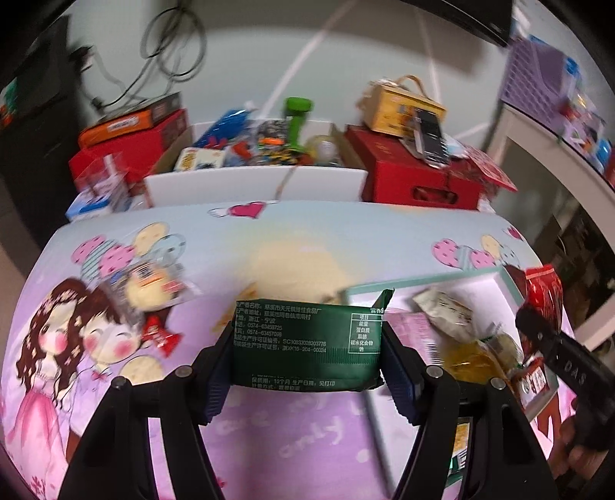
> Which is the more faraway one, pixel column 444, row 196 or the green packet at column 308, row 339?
Pixel column 444, row 196.
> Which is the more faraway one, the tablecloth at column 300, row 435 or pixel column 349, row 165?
Pixel column 349, row 165.
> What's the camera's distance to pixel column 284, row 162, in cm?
49.6cm.
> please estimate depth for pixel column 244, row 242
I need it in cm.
31.0cm.
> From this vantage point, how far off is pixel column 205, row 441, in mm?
154mm.
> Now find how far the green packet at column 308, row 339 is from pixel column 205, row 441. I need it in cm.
16.9cm.
